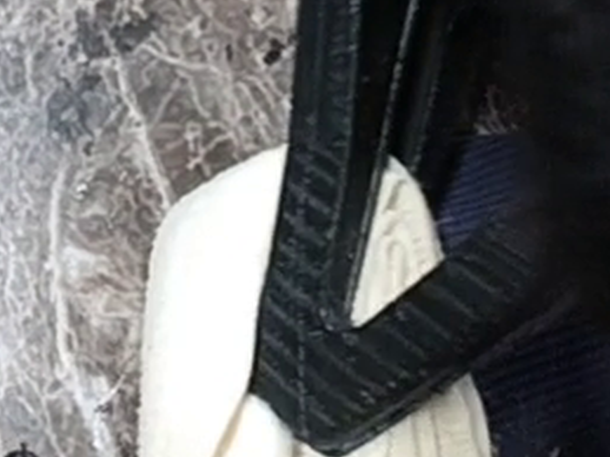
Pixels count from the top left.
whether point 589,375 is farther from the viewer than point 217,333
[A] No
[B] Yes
B
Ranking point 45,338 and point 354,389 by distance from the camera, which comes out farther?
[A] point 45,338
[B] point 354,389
A
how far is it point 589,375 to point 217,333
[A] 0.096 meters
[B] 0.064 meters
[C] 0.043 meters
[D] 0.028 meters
B
